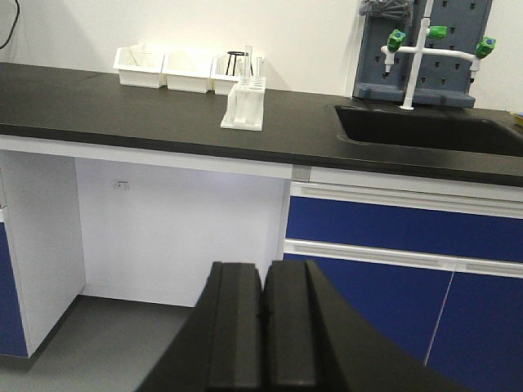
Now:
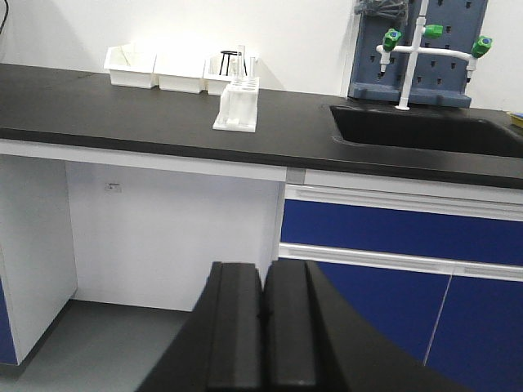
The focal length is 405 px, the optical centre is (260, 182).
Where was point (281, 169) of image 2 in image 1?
[287, 167]
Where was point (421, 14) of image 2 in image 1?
[425, 15]
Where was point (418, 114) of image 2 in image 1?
[422, 114]
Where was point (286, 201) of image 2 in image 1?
[292, 198]
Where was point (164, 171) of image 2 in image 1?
[172, 169]
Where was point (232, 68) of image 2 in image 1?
[238, 68]
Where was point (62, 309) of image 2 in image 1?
[71, 305]
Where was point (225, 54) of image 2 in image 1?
[231, 54]
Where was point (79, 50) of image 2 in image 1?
[88, 50]
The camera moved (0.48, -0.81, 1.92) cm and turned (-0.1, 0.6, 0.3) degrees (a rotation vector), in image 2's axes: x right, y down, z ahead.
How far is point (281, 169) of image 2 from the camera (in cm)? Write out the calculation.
Match in image 1: (287, 167)
Lens distortion: small
Without the rotation = (287, 167) rotated by (0.1, -0.6, -0.3) degrees = (283, 166)
Disparity in y = 166 - 169 = -3 px, too small to triangulate
Estimated depth ≈ 83.6 cm
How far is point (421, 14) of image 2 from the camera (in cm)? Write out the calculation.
Match in image 1: (425, 15)
Lens distortion: small
Without the rotation = (425, 15) rotated by (0.1, -0.6, -0.3) degrees = (419, 14)
Disparity in x = 419 - 421 = -2 px, too small to triangulate
Estimated depth ≈ 124.3 cm
